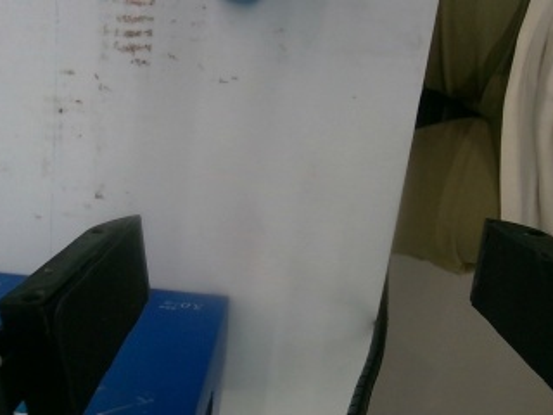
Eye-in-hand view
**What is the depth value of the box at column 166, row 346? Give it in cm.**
25.4 centimeters

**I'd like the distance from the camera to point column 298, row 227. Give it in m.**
0.325 meters

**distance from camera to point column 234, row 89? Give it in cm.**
30.5 centimeters

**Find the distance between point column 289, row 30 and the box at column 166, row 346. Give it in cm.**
25.5 centimeters

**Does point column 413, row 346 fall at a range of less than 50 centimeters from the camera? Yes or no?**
no

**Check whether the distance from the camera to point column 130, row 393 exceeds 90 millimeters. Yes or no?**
yes

